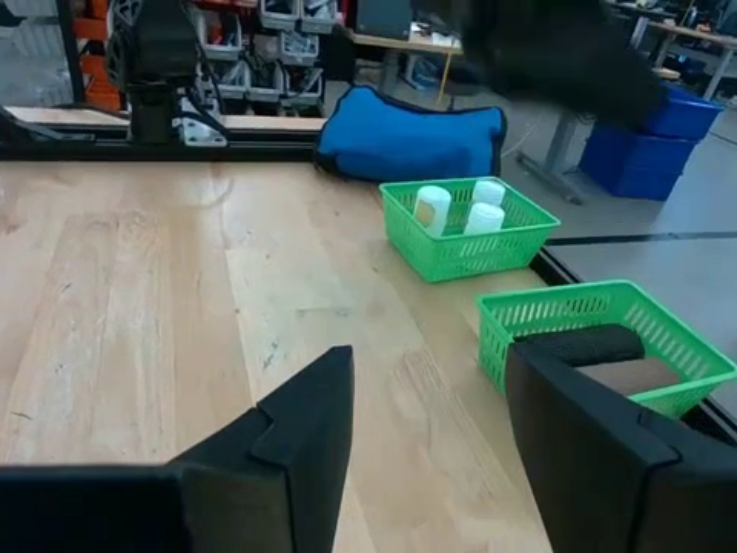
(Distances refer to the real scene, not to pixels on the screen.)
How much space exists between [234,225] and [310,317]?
0.164 meters

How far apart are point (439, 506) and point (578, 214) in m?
2.724

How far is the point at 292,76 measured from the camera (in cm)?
214.4

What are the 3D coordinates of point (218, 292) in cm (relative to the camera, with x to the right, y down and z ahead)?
(-12.5, 1.3, 41.5)

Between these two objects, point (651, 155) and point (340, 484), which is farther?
point (651, 155)

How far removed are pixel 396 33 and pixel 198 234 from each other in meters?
1.869

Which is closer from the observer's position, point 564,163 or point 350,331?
point 350,331

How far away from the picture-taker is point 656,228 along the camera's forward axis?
270.8cm

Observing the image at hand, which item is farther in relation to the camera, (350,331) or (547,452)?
(350,331)

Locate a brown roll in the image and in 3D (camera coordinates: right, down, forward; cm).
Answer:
[608,354], at (18.1, 5.8, 36.7)

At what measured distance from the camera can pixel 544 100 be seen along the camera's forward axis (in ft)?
0.766

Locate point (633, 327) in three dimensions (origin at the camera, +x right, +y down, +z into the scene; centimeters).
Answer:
(21.3, 4.1, 39.1)

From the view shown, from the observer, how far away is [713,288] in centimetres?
223.7

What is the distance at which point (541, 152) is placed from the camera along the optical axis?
338.0cm

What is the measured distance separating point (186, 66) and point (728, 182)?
4189mm

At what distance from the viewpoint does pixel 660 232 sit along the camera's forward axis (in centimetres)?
265.8

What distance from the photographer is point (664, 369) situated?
0.362 m

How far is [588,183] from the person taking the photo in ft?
10.264
